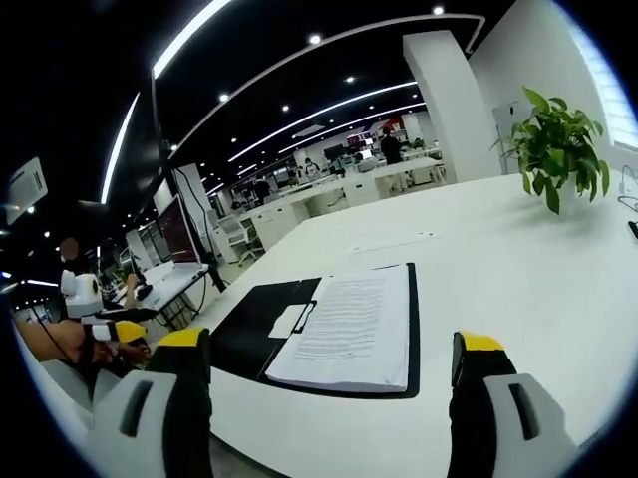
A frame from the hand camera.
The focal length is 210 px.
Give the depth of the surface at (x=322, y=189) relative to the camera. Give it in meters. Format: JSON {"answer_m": 2.87}
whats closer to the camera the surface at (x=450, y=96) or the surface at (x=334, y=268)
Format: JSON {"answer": "surface at (x=334, y=268)"}
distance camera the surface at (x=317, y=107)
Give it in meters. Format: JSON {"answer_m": 4.45}
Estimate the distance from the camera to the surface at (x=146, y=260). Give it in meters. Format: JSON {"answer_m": 4.26}
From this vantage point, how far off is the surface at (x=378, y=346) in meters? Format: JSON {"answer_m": 0.27}
